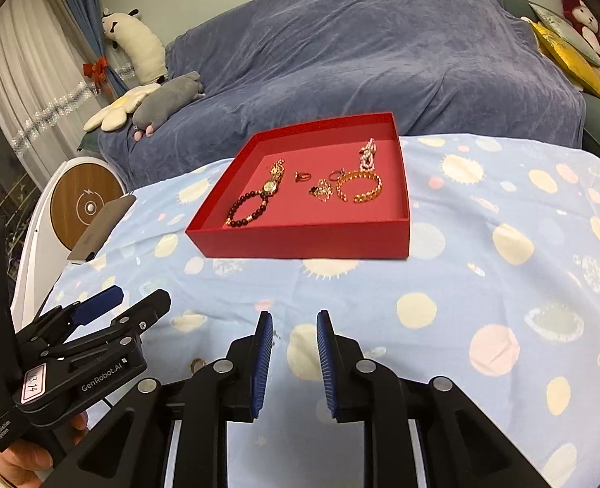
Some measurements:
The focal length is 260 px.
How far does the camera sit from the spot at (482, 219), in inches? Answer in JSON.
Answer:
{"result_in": 8.5}
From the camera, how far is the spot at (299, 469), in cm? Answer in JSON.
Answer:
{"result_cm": 12.9}
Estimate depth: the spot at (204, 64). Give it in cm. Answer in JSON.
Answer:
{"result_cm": 115.2}
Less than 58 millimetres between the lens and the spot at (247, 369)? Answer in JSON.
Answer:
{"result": false}
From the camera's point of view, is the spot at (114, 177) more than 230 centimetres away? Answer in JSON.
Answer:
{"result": false}
